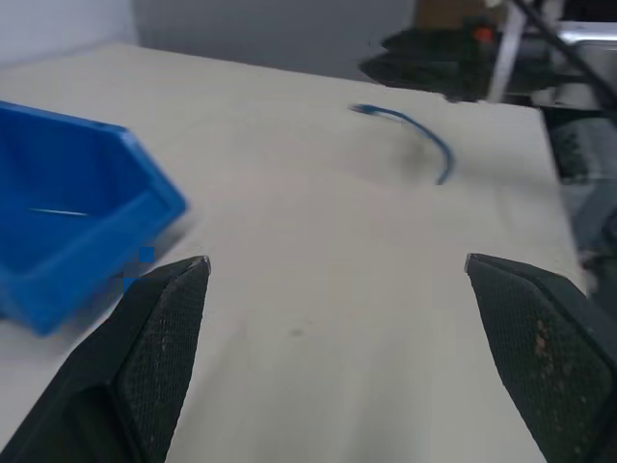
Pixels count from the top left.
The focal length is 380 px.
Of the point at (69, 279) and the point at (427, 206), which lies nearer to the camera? The point at (69, 279)
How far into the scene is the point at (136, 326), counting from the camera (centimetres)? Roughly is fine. 6 cm
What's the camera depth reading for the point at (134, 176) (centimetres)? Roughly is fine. 24 cm
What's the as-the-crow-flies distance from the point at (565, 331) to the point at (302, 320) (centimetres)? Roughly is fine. 16 cm
